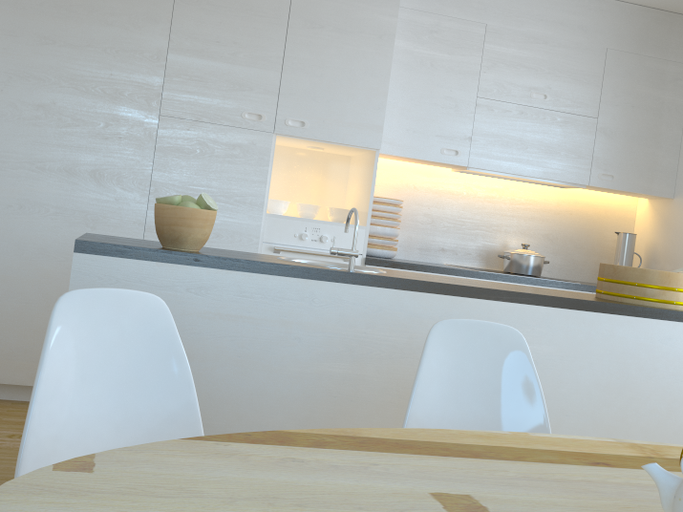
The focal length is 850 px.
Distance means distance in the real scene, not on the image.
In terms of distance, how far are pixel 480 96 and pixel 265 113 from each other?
134cm

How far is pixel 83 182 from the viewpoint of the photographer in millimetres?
4285

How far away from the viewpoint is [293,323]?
2.75m

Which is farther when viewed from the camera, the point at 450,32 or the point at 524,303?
the point at 450,32

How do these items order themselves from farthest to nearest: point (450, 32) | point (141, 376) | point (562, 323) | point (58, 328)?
point (450, 32)
point (562, 323)
point (141, 376)
point (58, 328)

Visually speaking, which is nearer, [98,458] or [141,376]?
[98,458]

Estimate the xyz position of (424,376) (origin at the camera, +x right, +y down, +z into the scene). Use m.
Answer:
(0.20, 0.29, 2.07)

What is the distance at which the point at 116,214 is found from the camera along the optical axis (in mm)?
4331

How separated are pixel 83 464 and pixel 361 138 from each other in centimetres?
362

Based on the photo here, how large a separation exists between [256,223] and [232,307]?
1843mm

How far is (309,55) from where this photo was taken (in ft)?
14.8

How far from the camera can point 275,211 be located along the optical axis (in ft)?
15.8

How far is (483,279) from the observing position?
4.83 meters

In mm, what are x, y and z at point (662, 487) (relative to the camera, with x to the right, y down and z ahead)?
(414, 299, 1099)

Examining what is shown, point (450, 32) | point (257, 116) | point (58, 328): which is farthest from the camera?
point (450, 32)

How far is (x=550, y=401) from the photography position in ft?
9.78

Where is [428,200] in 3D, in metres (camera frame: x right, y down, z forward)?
(0.55, -0.35, 5.35)

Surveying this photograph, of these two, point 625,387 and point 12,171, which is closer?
point 625,387

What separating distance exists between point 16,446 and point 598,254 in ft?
12.5

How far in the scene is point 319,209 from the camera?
204 inches

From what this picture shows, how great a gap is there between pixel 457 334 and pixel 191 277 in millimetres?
934

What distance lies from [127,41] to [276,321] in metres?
2.22

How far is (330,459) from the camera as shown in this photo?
132cm
